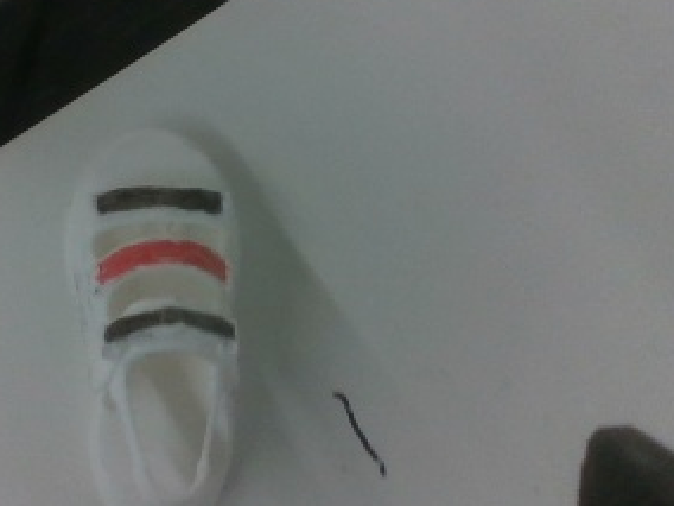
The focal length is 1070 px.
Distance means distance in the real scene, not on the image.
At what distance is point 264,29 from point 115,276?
12.6 centimetres

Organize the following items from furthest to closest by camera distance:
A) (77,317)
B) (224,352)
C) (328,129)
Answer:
(328,129) → (77,317) → (224,352)

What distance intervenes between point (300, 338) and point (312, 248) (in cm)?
3.3

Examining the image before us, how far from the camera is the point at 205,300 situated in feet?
1.048

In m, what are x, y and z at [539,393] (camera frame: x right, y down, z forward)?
(0.073, 0.051, 0.401)

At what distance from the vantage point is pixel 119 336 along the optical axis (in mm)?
308

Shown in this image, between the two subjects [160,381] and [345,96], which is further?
[345,96]

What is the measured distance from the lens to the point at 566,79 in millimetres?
423

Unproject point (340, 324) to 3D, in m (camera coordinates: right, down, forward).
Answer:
(0.001, 0.026, 0.386)

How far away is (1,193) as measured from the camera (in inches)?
14.26

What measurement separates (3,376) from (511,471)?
182 millimetres

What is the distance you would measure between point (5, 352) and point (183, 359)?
0.075 meters

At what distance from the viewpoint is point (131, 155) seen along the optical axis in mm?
342

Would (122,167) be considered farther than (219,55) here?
No

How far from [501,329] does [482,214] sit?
0.140 ft

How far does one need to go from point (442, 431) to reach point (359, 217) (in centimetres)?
8.2

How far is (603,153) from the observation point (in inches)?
16.63

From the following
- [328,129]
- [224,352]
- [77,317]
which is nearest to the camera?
[224,352]

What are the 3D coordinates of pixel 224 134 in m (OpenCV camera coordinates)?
(-0.041, -0.043, 0.386)

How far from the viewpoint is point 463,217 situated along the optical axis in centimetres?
40.4

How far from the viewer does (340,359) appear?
384 millimetres

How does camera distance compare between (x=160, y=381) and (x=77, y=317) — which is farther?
(x=77, y=317)

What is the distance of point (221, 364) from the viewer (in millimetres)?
317
